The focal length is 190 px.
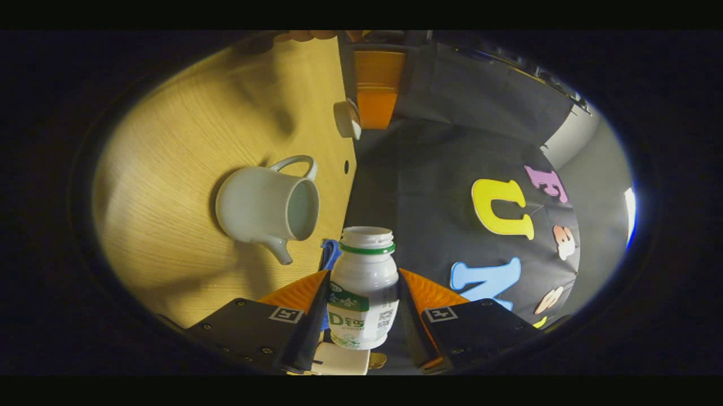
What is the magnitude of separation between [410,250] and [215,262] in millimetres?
509

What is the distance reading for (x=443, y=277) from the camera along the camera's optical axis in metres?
0.48

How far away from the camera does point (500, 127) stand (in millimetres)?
664

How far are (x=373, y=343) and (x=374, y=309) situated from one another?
0.05 meters

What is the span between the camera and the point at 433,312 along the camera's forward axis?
7.6cm

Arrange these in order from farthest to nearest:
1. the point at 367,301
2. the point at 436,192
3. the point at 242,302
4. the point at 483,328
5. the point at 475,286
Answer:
the point at 436,192, the point at 475,286, the point at 367,301, the point at 242,302, the point at 483,328

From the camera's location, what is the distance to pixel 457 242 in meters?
0.52

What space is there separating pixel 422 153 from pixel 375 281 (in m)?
0.76

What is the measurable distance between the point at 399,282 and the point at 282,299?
8.4cm

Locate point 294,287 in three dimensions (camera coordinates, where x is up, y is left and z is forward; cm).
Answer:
(-5.1, 4.2, 11.2)

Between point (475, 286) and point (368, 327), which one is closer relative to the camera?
point (368, 327)

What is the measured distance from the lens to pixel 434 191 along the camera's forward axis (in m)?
0.66

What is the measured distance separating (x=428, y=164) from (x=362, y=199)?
0.33 metres

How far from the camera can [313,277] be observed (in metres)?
0.13

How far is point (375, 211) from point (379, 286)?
0.54 meters

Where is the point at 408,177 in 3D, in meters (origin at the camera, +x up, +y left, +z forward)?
(0.194, -0.200, 0.697)

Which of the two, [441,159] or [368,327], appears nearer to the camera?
[368,327]

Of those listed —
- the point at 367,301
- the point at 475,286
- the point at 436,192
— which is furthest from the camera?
the point at 436,192

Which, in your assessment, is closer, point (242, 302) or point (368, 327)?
point (242, 302)

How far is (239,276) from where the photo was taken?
0.518ft

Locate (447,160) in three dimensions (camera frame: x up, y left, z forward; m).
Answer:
(0.292, -0.386, 0.699)

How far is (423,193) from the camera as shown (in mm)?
661

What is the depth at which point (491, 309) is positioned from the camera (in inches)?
2.65
